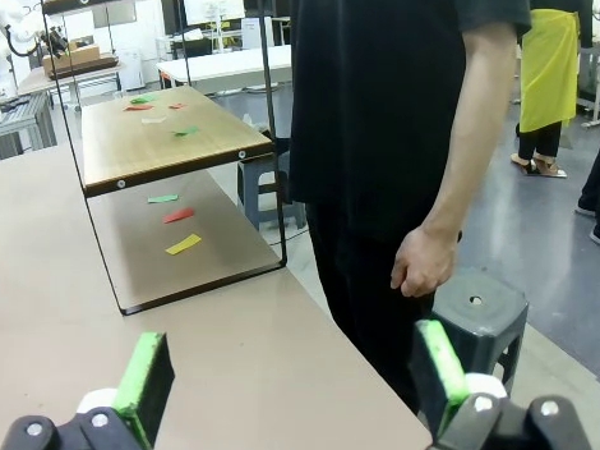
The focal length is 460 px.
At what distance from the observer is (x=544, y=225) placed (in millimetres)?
2385

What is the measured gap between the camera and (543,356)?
151.8 cm

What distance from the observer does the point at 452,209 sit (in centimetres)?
52.9

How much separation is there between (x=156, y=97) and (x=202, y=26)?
5303mm

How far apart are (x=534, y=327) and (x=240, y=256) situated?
1.56m

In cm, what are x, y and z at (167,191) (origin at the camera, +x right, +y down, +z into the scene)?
(-23.4, -5.9, 79.2)

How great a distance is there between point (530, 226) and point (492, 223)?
0.23 meters

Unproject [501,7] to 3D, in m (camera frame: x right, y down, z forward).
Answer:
(0.222, -0.233, 0.427)

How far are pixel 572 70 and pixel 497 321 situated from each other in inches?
85.63

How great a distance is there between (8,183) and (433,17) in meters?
0.92

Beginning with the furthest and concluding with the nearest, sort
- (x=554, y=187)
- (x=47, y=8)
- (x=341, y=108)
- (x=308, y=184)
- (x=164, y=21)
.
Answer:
1. (x=164, y=21)
2. (x=554, y=187)
3. (x=308, y=184)
4. (x=341, y=108)
5. (x=47, y=8)

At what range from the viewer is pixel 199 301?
1.699ft

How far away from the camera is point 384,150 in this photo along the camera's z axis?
0.59 m

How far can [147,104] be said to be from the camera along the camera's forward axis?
2.316 feet

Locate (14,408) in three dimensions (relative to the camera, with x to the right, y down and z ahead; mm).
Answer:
(-277, 184, 366)

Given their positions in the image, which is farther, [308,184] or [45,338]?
[308,184]

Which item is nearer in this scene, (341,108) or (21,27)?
(341,108)

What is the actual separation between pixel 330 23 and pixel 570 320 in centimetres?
171.0

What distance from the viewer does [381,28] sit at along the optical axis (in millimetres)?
516

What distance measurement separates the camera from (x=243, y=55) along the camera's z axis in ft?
7.36

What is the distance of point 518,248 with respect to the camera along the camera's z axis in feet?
7.23

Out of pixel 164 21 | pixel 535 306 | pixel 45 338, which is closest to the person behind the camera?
pixel 45 338

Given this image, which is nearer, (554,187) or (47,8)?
(47,8)
